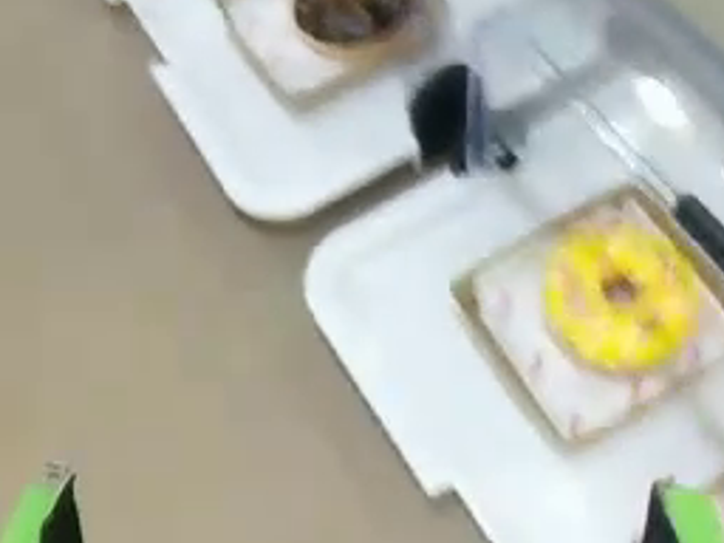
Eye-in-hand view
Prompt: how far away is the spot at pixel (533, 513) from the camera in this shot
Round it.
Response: 57 centimeters

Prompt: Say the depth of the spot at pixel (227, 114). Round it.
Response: 74 centimeters

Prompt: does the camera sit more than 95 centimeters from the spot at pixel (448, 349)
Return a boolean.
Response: False

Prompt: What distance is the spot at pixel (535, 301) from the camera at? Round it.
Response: 63 centimeters

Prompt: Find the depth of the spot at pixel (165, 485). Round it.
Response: 61 centimeters

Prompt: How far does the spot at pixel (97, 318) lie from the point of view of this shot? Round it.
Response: 68 centimeters

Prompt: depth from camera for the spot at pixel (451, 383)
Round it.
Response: 61 centimeters

